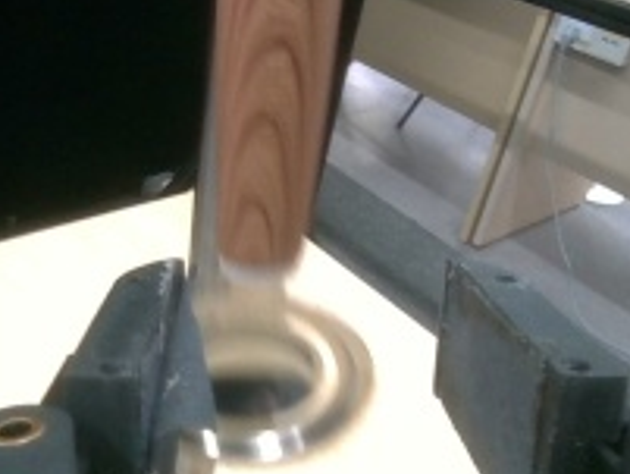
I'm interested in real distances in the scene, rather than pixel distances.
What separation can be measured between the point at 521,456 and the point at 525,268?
2.19 m

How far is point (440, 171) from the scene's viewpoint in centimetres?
253.8

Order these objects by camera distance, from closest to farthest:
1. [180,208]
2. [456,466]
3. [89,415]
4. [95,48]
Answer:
[89,415] < [456,466] < [180,208] < [95,48]

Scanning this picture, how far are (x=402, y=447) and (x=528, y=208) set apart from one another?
6.024ft

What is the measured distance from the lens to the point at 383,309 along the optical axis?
60.2cm

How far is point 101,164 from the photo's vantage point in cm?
106.0

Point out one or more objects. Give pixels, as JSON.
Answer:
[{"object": "handle", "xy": [280, 64]}]

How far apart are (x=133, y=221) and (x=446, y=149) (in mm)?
2211

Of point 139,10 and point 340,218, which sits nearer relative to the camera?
point 139,10

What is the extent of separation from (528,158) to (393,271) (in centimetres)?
49.8

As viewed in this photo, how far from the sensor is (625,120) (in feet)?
5.61

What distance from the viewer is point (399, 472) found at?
1.515 feet

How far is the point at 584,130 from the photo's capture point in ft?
5.85

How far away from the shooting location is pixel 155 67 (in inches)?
40.47

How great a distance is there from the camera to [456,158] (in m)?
2.66

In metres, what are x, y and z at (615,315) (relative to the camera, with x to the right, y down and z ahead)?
(0.882, 0.234, 2.089)

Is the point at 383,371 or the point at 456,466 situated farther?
the point at 383,371

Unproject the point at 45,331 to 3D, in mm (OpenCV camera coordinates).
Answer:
(-206, 72, 502)
